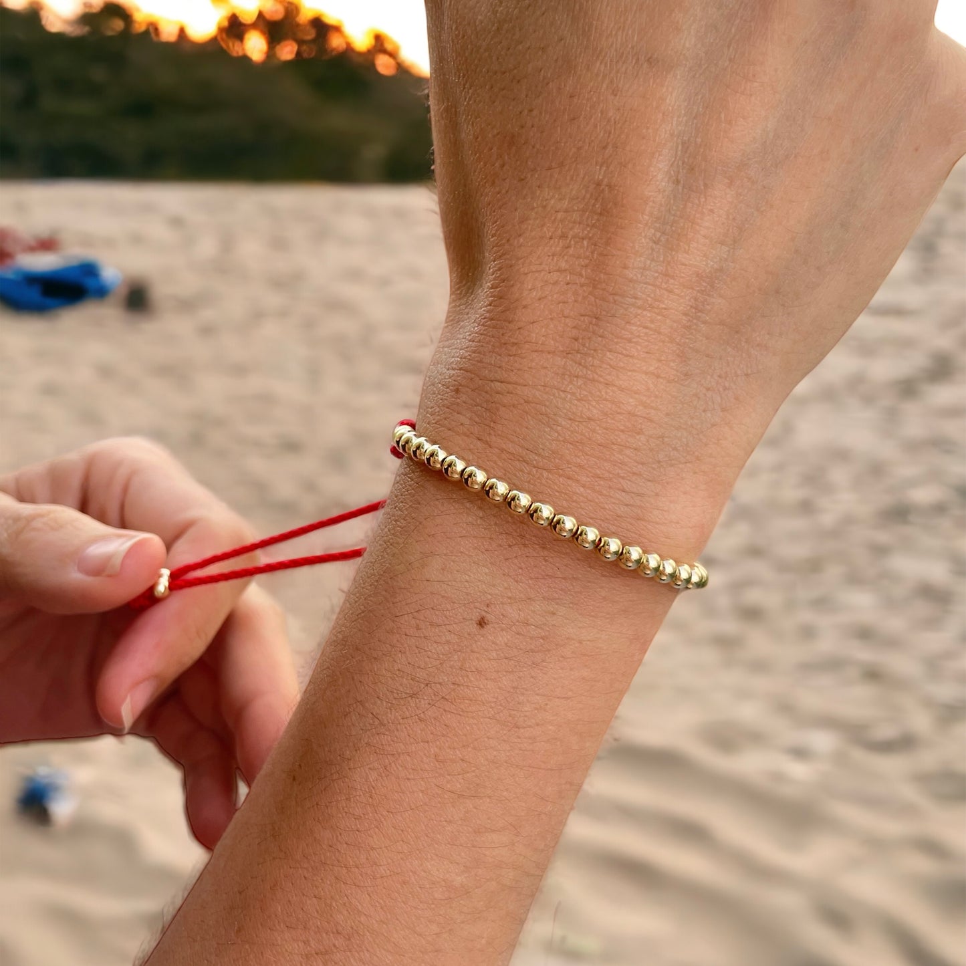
> Say the depth of the gold beaded bracelet. (in cm) Digits only.
26.7
> I'm wondering how far the gold beaded bracelet near 546,515 is from pixel 476,135. (in cm) Digits only.
7.1
> How far off is pixel 839,131 from whoever took this picture in cm? Digits only.
26.4
> Please report the distance between the lens and pixel 476,135. (in cm) Digits only.
27.3
> Estimate how far from the lens pixel 525,299 is. (in cm) Digits only.
26.9
> Tell me the distance from the viewpoint to pixel 592,13. (in cm) Digits only.
25.9
